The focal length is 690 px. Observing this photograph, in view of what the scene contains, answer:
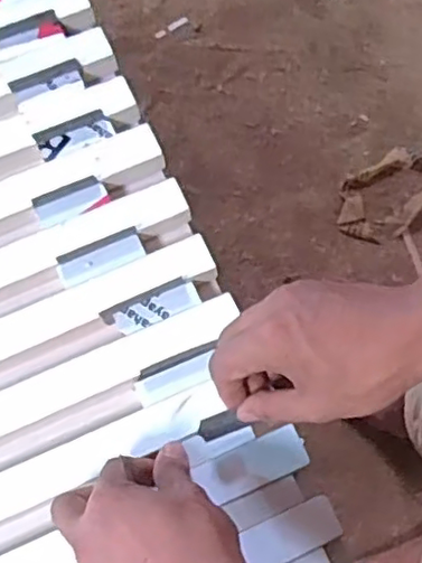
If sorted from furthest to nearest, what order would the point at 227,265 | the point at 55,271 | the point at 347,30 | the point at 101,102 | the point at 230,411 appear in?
the point at 347,30
the point at 227,265
the point at 101,102
the point at 55,271
the point at 230,411

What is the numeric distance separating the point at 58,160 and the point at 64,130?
25mm

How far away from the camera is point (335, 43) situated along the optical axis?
174.8 cm

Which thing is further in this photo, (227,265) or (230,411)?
(227,265)

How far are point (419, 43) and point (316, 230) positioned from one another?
0.584 meters

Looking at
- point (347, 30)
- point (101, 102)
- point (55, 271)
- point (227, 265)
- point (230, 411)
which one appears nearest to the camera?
point (230, 411)

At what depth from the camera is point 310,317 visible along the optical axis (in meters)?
0.368

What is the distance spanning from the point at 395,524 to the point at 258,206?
0.744 metres

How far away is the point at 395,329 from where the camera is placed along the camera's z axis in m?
0.358

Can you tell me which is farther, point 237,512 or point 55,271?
point 55,271

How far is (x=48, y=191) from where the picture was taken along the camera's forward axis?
546 mm

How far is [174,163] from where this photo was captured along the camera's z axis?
1622 millimetres

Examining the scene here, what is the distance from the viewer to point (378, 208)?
154.3cm

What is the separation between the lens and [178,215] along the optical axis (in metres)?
0.534

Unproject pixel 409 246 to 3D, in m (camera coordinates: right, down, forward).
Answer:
(0.438, -0.076, 1.511)

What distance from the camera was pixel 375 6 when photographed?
1.783 metres

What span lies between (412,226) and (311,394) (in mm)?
1220

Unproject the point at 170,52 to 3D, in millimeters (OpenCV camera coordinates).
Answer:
(-94, -557, 1774)

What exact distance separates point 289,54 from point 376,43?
219 millimetres

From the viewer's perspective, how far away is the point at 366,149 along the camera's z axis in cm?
161.3

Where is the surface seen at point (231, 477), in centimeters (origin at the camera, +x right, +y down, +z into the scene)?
(1.3, 13.1, 45.3)

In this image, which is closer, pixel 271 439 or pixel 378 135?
pixel 271 439

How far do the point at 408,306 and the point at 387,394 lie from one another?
0.049 meters
